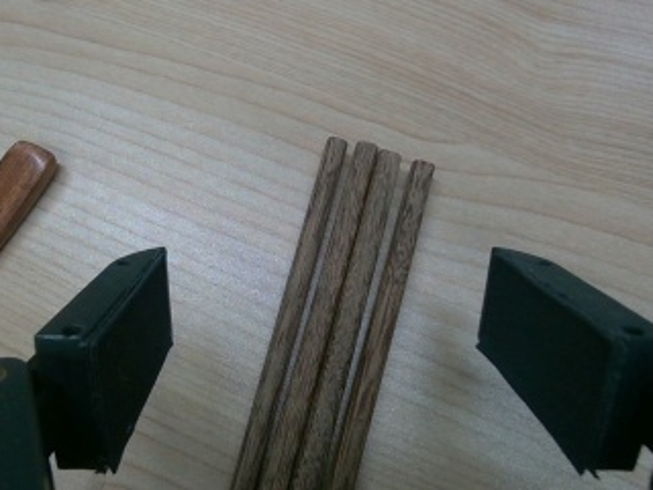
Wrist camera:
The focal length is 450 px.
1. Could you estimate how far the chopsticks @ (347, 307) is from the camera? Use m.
0.117 metres.
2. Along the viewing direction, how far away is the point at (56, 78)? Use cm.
14.9 centimetres.
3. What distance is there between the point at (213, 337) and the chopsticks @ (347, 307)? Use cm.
3.7 centimetres.
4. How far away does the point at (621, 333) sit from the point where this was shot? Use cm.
6.5 centimetres.
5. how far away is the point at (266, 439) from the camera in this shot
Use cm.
10.6 centimetres.
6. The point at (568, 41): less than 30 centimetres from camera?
Yes.
